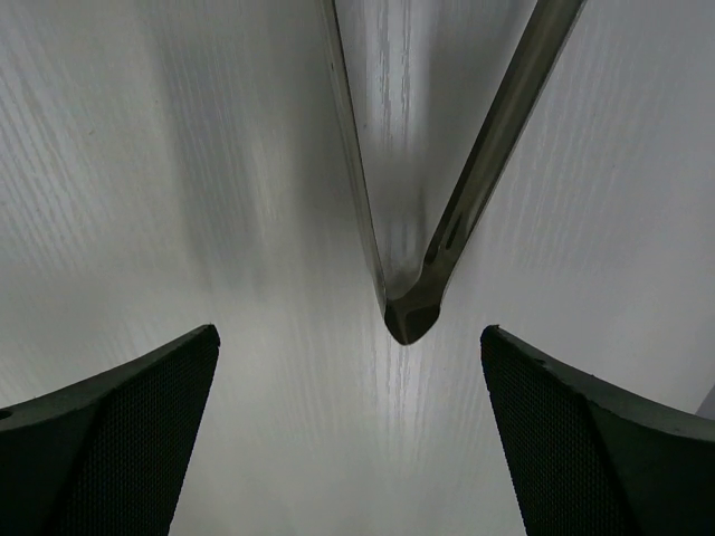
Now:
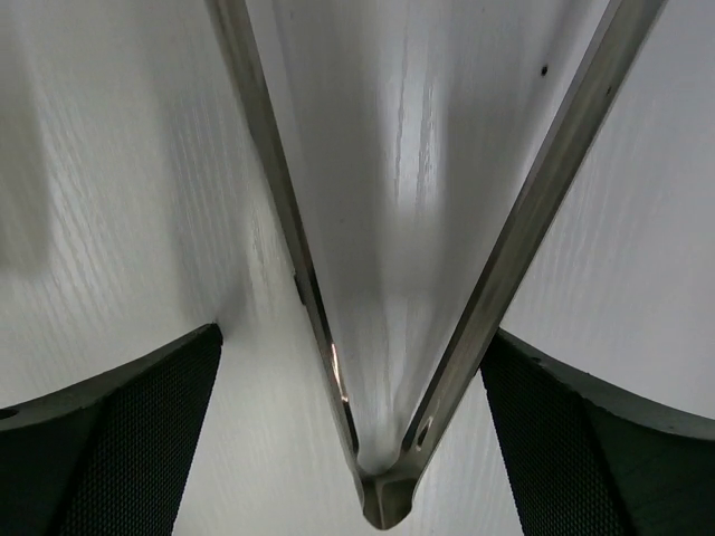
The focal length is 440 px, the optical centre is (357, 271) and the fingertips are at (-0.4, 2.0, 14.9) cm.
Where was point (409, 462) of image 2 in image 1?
[433, 276]
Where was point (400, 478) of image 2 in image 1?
[421, 306]
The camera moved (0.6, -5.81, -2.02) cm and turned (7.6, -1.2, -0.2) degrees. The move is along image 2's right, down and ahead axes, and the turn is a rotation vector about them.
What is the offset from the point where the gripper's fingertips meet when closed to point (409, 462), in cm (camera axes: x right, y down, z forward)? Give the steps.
Match in image 1: (433, 276)
Lens distortion: small
Corrected for the turn = (433, 276) rotated by (-7.6, 1.2, 0.2) degrees = (443, 335)
Disparity in y = 335 − 462 = -127 px
Pixels from centre = 335 − 271 = 64 px
Depth = (focal length × move down − pixels from centre × move ahead) / disparity = (440 × (-5.81) − 64 × (-2.02)) / (-127) = (-2556.4 − (-129.28)) / (-127) = -2427.12 / (-127) = 19.1 cm
Right of the camera = (x − centre x) × depth / focal length = (409 − 357) × 19.1 / 440 = 2.3 cm
Down from the camera = (y − centre y) × depth / focal length = (462 − 271) × 19.1 / 440 = 8.3 cm
From the fingertips = (right, down, depth) − fingertips = (2.3, 8.3, 19.1) − (-0.4, 2.0, 14.9) = (2.7, 6.3, 4.2) cm
If I closed now, would that point be between the fingertips? no
